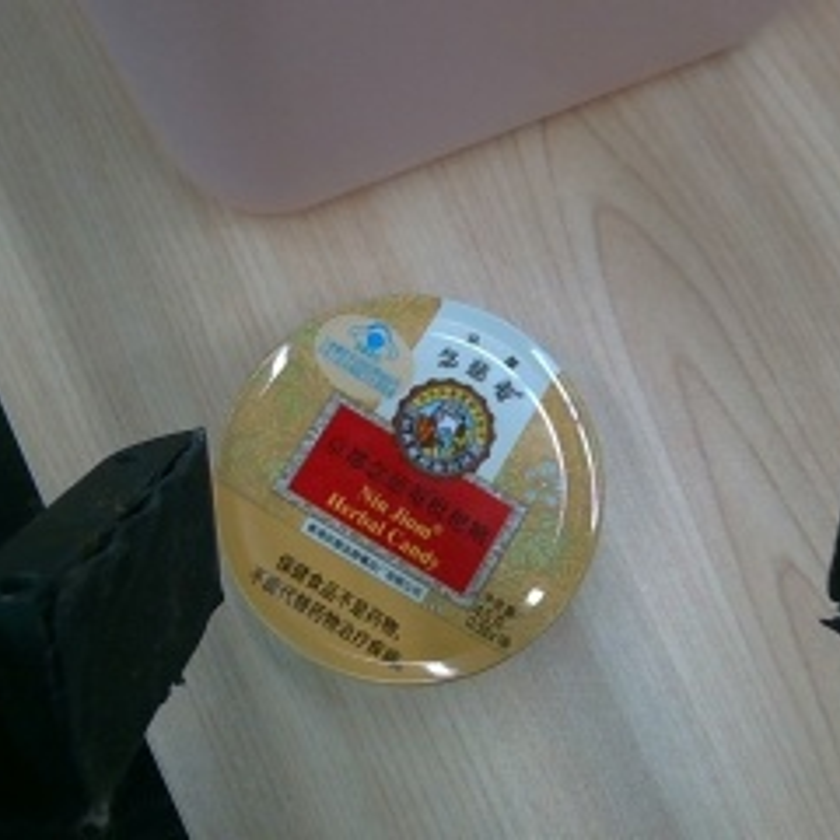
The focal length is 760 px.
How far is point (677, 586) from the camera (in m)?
0.16
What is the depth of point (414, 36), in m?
0.12
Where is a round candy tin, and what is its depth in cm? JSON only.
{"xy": [411, 484], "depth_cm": 13.6}
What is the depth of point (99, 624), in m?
0.07
